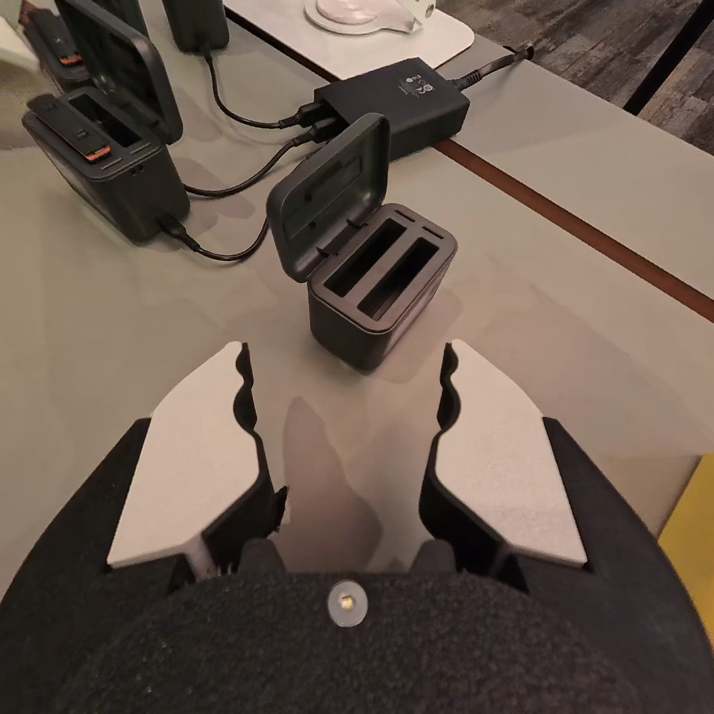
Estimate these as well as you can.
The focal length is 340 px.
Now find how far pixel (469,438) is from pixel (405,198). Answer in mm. 222
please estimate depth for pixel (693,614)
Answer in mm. 52
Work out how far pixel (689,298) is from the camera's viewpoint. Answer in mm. 241
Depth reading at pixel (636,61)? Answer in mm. 1726
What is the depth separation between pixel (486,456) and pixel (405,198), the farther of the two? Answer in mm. 179
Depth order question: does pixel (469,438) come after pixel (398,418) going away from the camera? No
